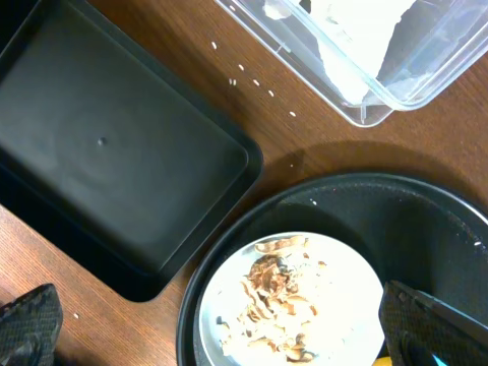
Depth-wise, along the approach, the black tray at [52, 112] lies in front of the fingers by 249mm.
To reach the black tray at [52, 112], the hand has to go left.
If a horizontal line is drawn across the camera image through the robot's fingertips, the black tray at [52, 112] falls above it.
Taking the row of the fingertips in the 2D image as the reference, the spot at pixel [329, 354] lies below it.
